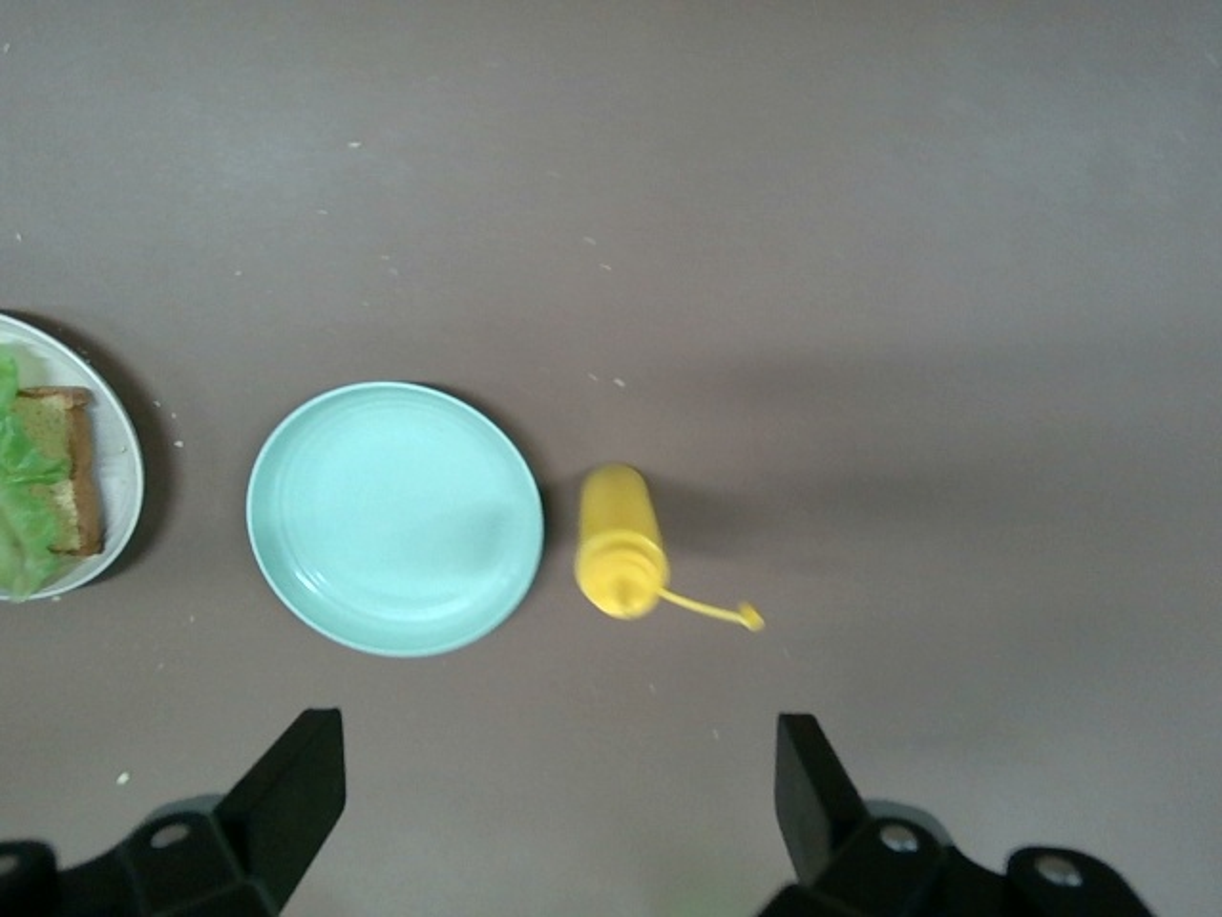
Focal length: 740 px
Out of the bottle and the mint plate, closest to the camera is the bottle.
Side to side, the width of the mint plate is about 20.0 cm.
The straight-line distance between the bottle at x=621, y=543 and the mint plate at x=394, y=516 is 21.0 cm.
